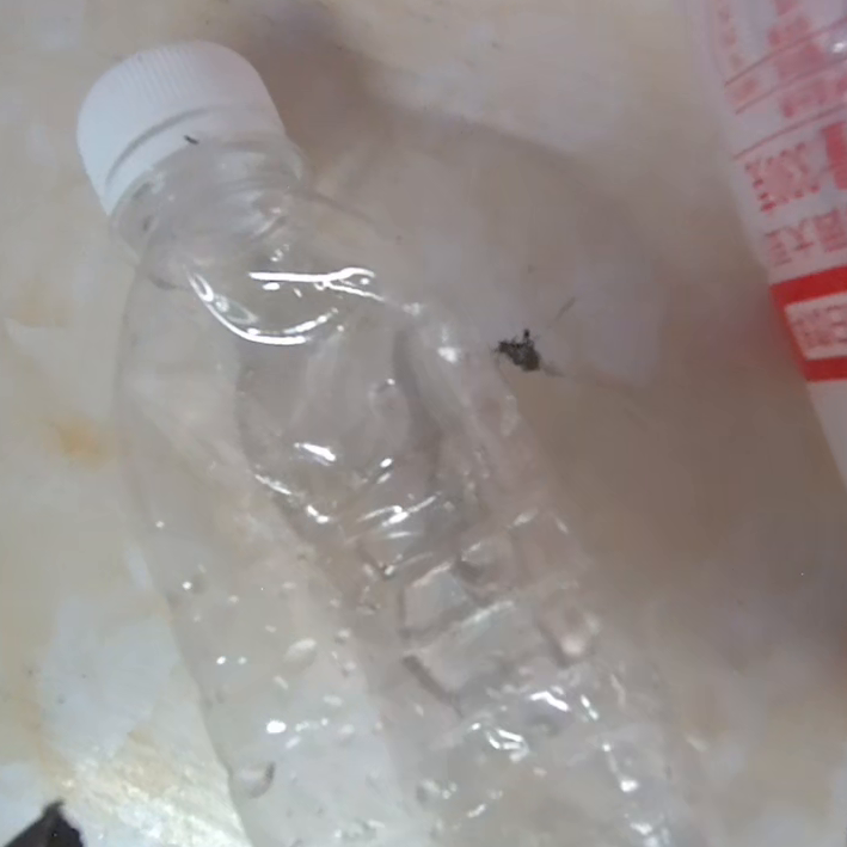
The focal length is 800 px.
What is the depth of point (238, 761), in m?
0.15
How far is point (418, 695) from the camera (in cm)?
14.5
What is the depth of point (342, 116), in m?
0.15
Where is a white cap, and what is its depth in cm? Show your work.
Location: (184, 94)
Opposite edges: (81, 153), (256, 72)
Span in pixels = √((256 − 81)² + (153 − 72)²) = 193 px
Physical span ≈ 3.0 cm
Depth = focal length × physical span ÷ span in pixels = 800 × 3.0 ÷ 193 = 12.4 cm
